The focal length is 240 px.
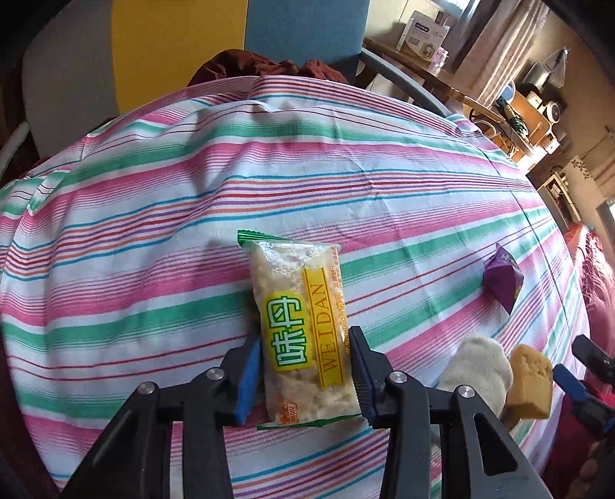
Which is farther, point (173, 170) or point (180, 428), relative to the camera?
point (173, 170)

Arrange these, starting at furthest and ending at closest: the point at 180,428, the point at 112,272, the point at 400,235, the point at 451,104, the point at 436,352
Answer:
the point at 451,104, the point at 400,235, the point at 436,352, the point at 112,272, the point at 180,428

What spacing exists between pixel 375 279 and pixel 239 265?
0.088 m

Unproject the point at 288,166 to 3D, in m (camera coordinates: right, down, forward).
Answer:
(-0.013, -0.081, 0.175)

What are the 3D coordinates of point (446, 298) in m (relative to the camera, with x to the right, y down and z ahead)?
(0.111, 0.023, 0.161)

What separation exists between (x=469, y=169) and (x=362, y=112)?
0.600 ft

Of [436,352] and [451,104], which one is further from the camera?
[451,104]

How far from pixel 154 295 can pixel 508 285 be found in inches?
10.81

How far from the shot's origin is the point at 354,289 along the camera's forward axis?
0.147 meters

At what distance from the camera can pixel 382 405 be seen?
0.064 meters

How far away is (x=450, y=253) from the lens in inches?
7.13

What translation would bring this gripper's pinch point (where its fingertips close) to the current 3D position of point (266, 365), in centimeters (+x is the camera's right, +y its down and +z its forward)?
(-1.7, 0.9, -3.1)

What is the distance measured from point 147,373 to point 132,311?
36mm

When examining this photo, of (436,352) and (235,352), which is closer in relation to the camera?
(235,352)

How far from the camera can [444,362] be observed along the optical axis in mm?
139

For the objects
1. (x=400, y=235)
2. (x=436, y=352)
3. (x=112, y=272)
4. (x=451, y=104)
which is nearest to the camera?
(x=112, y=272)

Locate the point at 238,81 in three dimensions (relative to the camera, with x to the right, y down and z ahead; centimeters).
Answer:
(-7.3, -20.6, 19.2)

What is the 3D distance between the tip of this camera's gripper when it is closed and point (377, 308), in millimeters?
50

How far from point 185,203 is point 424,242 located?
187mm

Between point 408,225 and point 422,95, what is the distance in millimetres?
490

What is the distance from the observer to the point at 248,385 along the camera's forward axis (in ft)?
0.252

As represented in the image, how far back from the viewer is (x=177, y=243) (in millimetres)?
129

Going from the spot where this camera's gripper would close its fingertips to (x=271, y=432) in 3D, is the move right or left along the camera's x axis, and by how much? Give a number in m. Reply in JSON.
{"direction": "left", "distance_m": 0.018}

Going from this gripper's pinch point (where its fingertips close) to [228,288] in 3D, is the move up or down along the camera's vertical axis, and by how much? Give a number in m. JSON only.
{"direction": "up", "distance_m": 0.023}

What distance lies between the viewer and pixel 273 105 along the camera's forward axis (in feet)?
0.632

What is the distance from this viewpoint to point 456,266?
6.97 inches

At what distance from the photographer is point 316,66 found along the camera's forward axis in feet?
1.010
